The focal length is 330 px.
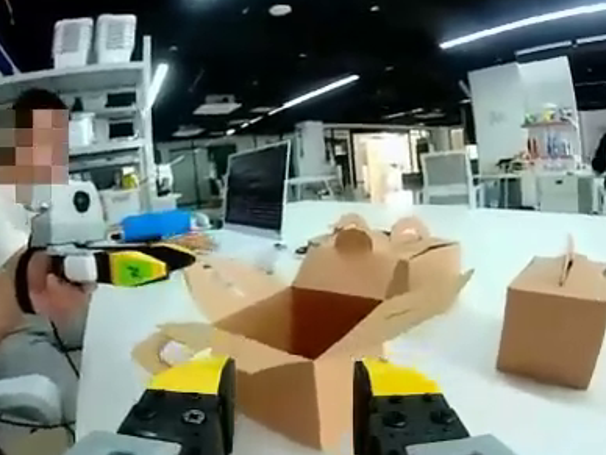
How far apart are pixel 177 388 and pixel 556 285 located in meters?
0.273

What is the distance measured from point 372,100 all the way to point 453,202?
3208mm

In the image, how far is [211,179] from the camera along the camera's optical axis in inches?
217.84

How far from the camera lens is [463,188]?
2548 millimetres

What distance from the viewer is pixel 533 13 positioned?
7.988 feet

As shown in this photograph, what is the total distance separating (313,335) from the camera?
30.4 cm

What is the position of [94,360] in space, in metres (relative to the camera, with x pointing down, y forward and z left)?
(0.161, 0.309, 0.243)

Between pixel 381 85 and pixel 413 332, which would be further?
pixel 381 85

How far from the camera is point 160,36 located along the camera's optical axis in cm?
300.3

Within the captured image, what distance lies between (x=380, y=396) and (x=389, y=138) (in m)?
5.502

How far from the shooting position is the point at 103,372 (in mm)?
287

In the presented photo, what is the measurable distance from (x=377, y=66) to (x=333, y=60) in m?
0.724

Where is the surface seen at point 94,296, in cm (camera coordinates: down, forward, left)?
(13.8, 52.9, 39.6)

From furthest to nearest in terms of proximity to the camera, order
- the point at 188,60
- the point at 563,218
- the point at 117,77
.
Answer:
the point at 188,60 > the point at 117,77 > the point at 563,218

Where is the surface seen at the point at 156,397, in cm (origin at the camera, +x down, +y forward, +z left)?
(4.8, 7.6, 4.0)

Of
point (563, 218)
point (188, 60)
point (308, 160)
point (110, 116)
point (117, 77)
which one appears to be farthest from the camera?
point (308, 160)

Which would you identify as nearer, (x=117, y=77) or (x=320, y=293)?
(x=320, y=293)

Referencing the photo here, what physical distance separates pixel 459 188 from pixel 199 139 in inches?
175.97

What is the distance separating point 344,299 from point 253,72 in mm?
4812

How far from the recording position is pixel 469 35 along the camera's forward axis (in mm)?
3267

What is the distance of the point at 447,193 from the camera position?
2643mm

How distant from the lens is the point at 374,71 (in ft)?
15.207

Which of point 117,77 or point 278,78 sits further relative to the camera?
point 278,78
